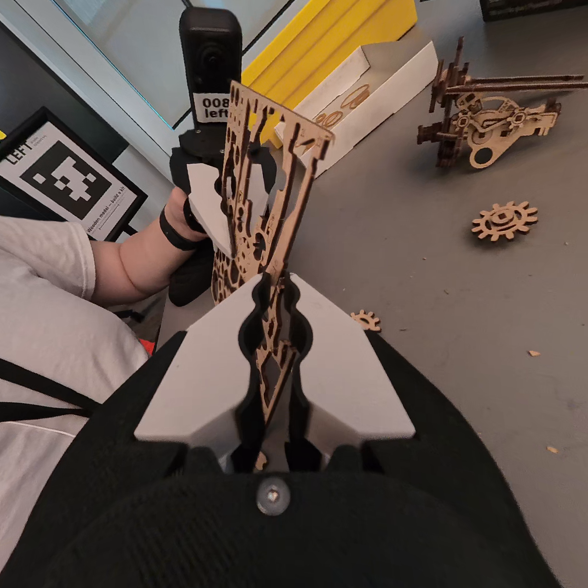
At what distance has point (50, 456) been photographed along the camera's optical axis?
0.237 metres

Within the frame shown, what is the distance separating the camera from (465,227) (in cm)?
19.3

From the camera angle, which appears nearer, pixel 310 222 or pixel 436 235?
pixel 436 235

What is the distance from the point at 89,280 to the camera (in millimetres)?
399

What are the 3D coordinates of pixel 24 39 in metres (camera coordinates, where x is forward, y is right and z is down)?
(1.868, -1.864, -1.763)

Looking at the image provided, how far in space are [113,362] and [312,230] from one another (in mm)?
277

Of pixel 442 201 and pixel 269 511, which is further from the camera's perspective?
pixel 442 201

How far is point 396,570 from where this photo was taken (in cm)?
4.3

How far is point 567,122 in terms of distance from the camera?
0.633ft

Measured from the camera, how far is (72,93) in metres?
1.094

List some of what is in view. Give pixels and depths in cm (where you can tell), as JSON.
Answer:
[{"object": "partly built wooden model", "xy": [482, 127], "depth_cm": 19.6}, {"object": "white cardboard tray", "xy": [379, 83]}, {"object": "thin laser-cut wooden parts sheet", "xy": [269, 164], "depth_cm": 25.4}, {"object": "grey table", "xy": [453, 362], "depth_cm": 15.2}]

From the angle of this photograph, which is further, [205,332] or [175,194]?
[175,194]

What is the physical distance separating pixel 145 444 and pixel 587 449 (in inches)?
5.87

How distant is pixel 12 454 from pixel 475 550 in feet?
1.075

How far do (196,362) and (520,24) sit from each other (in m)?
0.412

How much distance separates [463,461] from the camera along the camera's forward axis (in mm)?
61

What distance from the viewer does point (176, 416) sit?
0.066 meters

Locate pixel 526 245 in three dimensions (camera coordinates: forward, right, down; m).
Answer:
(0.164, 0.126, -0.027)
